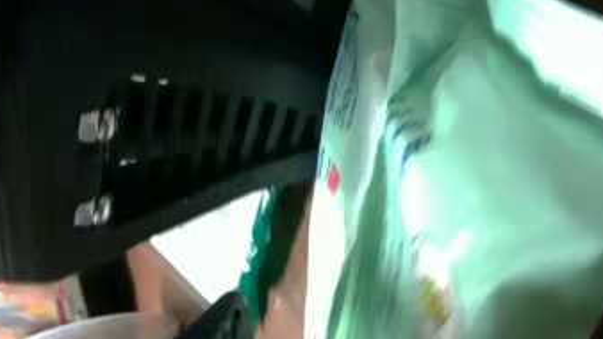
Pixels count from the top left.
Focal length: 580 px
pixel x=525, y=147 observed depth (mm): 75
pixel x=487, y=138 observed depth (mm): 78
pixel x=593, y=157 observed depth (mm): 72
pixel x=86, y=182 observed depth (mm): 97
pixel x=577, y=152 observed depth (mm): 73
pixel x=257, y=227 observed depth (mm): 189
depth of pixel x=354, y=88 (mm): 100
